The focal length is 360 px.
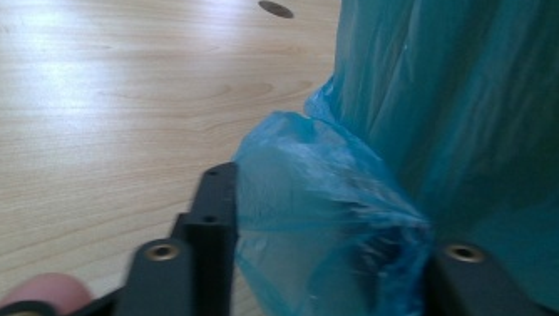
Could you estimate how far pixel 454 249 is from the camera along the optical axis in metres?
0.07

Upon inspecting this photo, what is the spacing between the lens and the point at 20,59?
22.4cm

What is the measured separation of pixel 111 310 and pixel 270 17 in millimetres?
431

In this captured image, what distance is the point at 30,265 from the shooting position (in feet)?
0.44

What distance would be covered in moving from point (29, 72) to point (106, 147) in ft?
0.26

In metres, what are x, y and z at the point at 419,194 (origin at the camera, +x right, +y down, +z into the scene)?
(0.035, 0.010, 0.094)

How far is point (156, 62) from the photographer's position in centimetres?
27.8

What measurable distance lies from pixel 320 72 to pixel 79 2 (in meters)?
0.23

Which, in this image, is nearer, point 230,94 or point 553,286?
point 553,286

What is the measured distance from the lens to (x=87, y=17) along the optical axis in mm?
294

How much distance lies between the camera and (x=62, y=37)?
259 millimetres

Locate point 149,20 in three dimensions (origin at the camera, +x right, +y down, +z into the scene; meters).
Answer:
(-0.118, -0.125, 0.329)

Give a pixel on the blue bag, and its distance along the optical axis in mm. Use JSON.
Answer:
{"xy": [322, 241], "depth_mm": 82}

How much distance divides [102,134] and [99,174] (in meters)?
0.03

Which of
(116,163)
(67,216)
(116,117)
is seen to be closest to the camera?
(67,216)

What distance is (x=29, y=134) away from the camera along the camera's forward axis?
18.2cm

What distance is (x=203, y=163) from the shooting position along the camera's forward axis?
0.21 meters

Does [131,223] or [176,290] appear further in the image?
[131,223]
